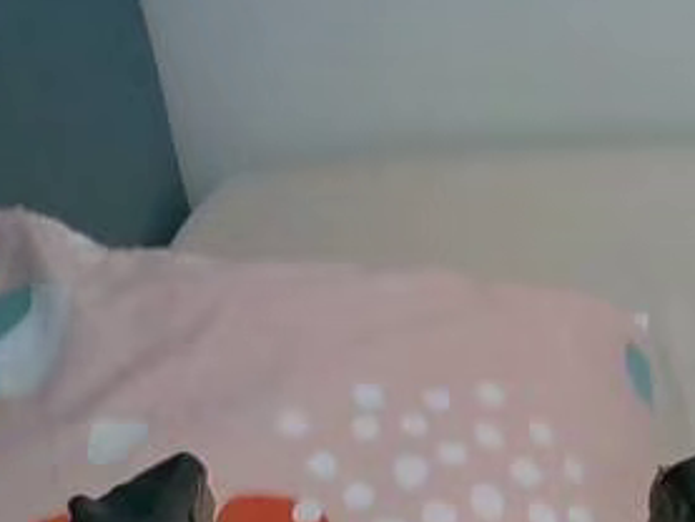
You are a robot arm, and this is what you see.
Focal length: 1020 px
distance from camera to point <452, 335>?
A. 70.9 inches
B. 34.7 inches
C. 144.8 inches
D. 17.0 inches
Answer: D. 17.0 inches
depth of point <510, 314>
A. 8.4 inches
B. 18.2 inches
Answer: B. 18.2 inches
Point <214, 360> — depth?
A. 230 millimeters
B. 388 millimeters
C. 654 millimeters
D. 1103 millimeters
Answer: B. 388 millimeters
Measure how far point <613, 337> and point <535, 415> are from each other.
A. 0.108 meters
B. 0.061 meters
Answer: A. 0.108 meters
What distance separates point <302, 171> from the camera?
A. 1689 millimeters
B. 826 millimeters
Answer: B. 826 millimeters
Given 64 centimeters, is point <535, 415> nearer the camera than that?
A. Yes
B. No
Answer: A. Yes
